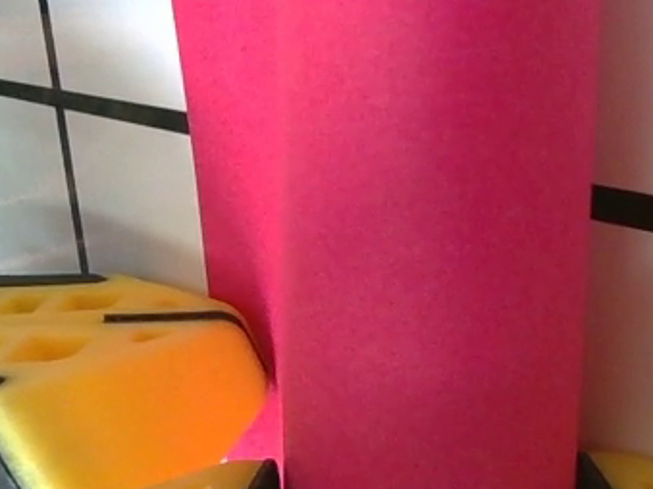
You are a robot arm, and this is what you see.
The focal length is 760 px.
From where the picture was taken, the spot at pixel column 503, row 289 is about 70 mm away.
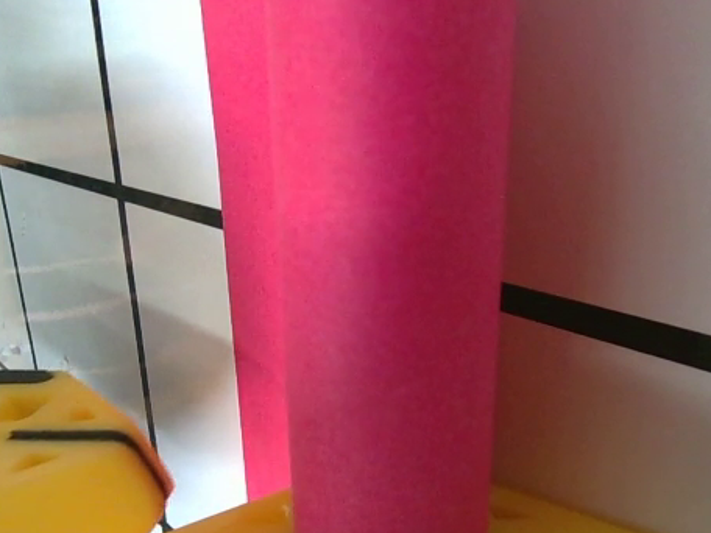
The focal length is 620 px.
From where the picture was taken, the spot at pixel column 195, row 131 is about 123 mm away.
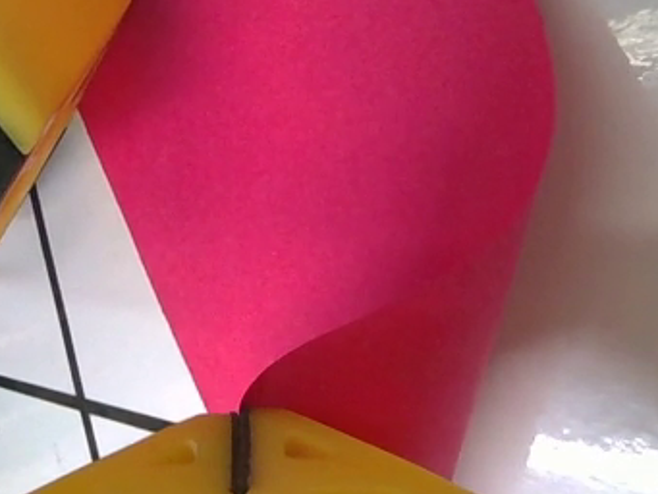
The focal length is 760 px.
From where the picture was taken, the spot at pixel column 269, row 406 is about 95 mm away.
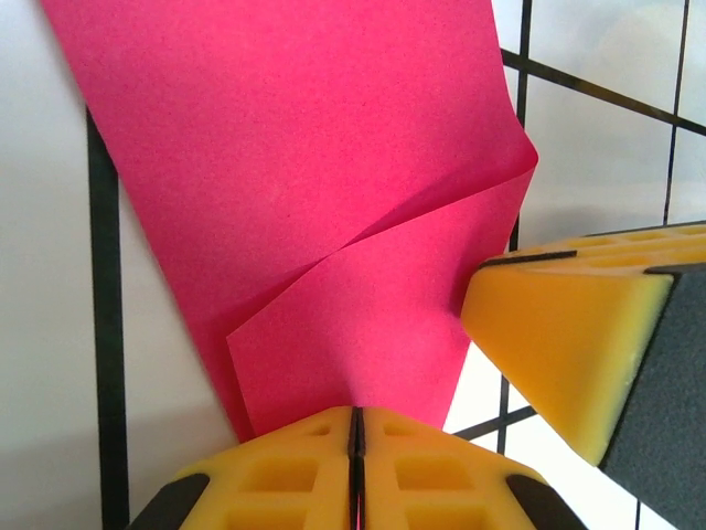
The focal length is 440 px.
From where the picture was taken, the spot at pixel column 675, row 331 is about 68 mm away.
